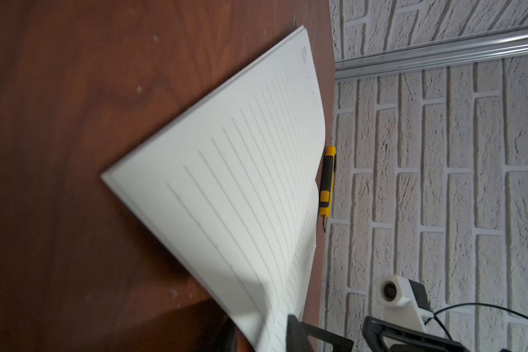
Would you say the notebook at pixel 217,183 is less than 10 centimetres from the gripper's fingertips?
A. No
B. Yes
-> B. Yes
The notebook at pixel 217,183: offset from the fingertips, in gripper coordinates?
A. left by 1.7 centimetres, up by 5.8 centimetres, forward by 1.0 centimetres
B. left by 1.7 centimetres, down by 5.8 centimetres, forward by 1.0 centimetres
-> A. left by 1.7 centimetres, up by 5.8 centimetres, forward by 1.0 centimetres
